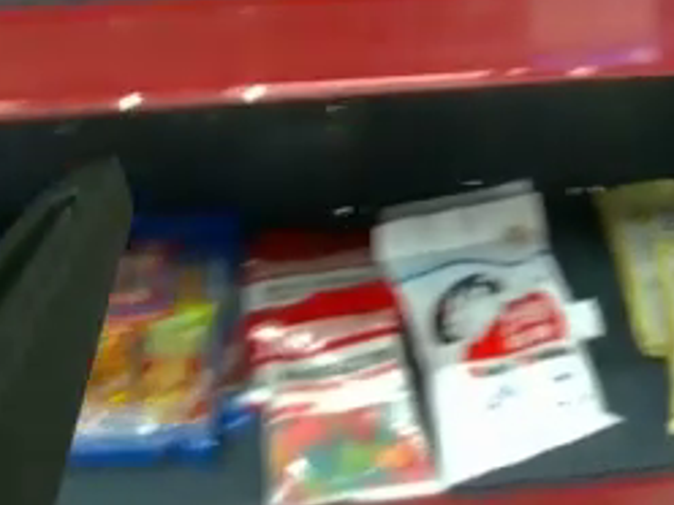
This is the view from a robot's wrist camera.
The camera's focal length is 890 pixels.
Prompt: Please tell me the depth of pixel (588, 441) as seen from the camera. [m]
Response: about 0.659 metres

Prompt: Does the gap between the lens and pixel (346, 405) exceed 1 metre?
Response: no

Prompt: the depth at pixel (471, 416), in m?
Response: about 0.659 metres

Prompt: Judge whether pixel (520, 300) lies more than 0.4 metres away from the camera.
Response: yes

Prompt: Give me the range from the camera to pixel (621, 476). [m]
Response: about 0.647 metres

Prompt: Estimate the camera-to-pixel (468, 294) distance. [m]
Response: about 0.701 metres

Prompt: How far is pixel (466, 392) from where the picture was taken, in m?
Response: about 0.665 metres

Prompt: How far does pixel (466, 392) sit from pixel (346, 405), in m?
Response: about 0.090 metres

